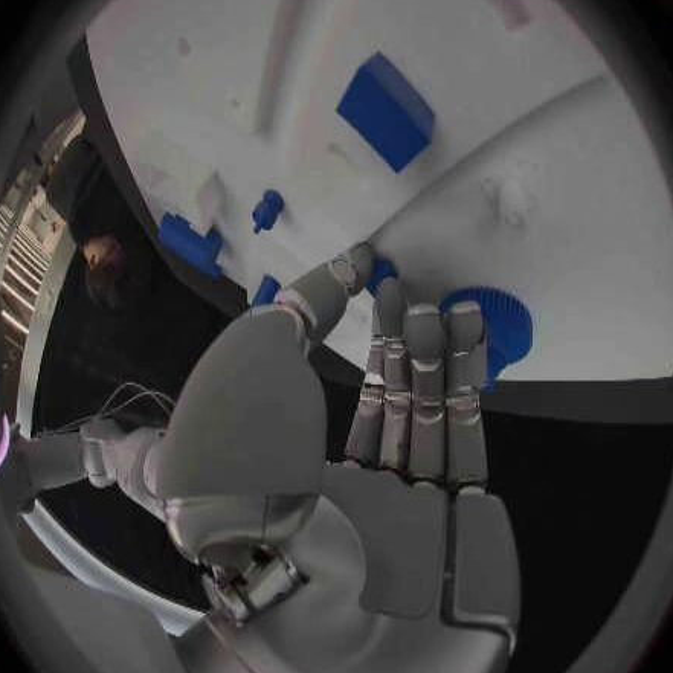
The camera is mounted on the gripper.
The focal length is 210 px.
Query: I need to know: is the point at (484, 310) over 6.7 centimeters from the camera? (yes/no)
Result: Yes.
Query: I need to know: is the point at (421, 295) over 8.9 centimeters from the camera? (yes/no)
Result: Yes.
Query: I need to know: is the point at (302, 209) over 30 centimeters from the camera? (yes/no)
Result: No.
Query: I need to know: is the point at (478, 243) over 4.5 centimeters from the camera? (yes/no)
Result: Yes.
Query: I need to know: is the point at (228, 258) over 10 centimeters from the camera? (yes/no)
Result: Yes.
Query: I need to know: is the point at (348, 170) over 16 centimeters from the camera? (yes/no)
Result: No.
